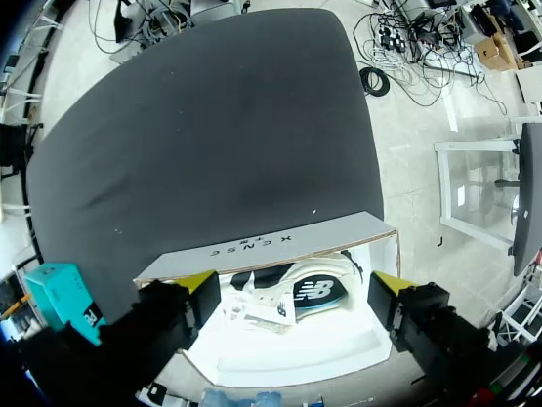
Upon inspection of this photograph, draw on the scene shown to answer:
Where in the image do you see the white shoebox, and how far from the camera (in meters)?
[267, 250], 0.265 meters

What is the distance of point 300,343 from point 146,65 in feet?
2.14

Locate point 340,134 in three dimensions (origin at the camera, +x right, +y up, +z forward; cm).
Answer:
(10.5, 10.8, 29.3)

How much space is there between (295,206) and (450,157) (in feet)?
4.50

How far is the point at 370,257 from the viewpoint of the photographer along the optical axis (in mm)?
314

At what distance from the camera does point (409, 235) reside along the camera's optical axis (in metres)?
1.11

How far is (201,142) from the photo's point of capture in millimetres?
304

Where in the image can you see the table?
(219,129)

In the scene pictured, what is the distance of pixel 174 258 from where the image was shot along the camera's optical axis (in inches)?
12.15

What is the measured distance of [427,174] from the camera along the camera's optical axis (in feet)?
3.37

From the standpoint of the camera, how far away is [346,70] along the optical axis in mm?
271

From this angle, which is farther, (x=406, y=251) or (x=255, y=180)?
(x=406, y=251)

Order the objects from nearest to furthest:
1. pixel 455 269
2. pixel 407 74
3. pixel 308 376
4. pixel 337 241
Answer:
pixel 337 241 → pixel 308 376 → pixel 407 74 → pixel 455 269

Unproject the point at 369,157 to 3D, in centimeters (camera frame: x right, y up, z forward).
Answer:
(15.7, 7.4, 29.7)

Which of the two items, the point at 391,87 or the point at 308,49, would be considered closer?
the point at 308,49

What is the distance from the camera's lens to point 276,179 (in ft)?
1.02

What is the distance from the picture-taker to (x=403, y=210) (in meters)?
1.08

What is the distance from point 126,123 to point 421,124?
1429 mm

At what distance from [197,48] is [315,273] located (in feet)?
1.35
